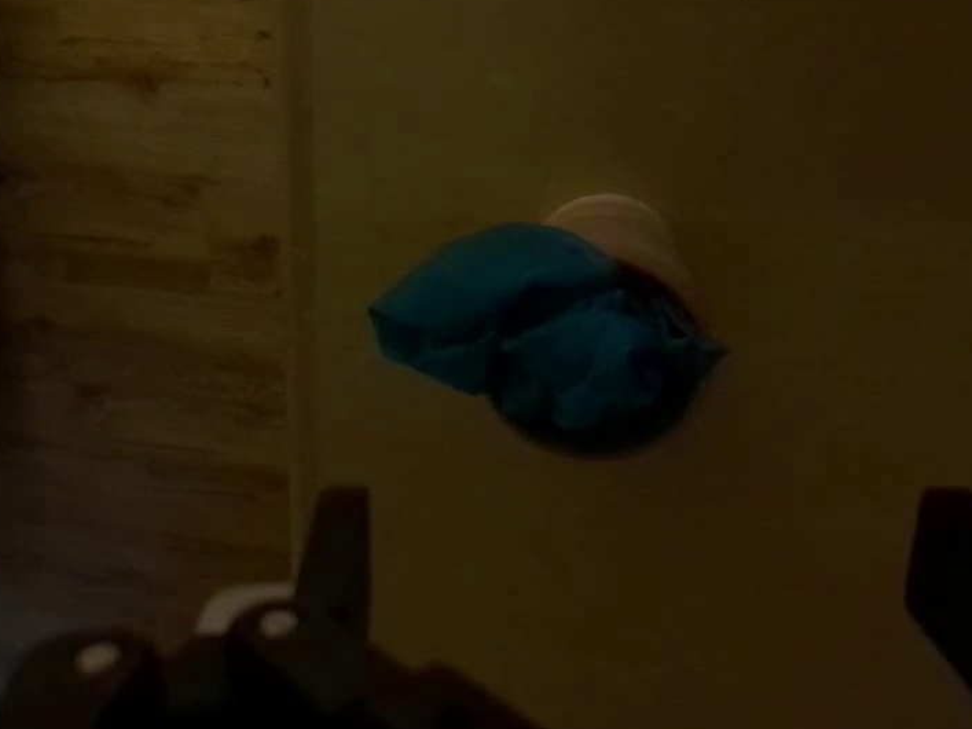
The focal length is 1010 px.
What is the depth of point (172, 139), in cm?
137.6
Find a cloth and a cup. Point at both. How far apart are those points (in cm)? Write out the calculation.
Cloth: at (550, 334), depth ≈ 41.7 cm
Cup: at (612, 222), depth ≈ 49.0 cm
Offset across the image ≈ 7.1 cm
Depth offset = 49.0 - 41.7 = 7.3 cm
Distance = √(offset across the image² + depth offset²) = √(7.1² + 7.3²) = 10.2 cm
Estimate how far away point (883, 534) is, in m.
0.618
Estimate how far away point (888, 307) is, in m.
0.545
